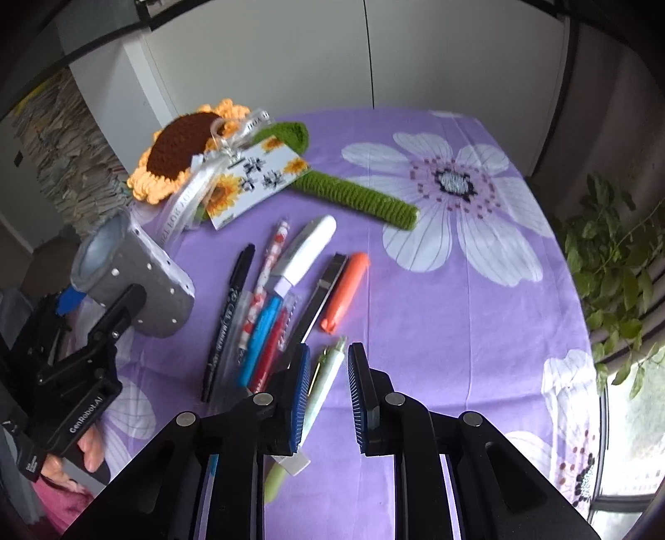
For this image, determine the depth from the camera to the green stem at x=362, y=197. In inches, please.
8.4 in from the camera.
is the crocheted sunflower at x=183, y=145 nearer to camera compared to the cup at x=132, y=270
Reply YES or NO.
NO
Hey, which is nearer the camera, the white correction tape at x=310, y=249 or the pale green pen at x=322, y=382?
Looks like the pale green pen.
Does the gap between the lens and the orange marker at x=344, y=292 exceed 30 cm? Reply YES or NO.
NO
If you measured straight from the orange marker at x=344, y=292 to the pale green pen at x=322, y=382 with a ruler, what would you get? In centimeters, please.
The distance is about 6.6 cm.
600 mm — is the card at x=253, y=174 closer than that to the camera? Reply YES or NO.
YES
